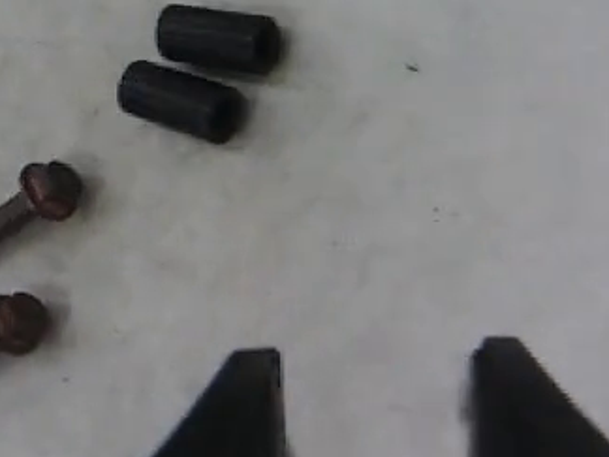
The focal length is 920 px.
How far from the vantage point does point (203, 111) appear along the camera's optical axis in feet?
0.879

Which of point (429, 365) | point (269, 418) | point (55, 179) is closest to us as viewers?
point (269, 418)

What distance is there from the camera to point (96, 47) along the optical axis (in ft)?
1.014

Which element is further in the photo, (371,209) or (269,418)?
(371,209)

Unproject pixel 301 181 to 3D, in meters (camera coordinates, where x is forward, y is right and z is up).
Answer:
(0.269, -0.001, 0.014)

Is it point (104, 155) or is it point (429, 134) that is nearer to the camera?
point (429, 134)

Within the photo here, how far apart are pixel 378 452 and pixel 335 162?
80mm

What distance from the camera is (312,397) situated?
26.5 centimetres

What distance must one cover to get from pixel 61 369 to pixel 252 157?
0.095 meters

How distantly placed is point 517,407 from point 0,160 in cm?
26.4

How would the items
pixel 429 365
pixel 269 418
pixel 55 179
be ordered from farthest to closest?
pixel 55 179 > pixel 429 365 > pixel 269 418

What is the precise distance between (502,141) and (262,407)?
6.05 inches

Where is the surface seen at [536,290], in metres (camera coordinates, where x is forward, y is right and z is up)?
(0.235, 0.059, -0.016)

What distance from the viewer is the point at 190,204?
0.944 ft

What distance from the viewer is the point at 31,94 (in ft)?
1.056

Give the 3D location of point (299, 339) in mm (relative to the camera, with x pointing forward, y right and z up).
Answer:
(267, -1, -31)

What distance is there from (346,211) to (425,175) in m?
0.026

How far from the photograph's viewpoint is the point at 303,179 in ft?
0.883

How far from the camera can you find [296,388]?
267mm

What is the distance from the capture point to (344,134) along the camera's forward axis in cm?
26.3

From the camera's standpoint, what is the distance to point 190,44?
272mm

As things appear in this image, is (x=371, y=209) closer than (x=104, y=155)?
Yes

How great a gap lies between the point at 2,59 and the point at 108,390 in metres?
0.122
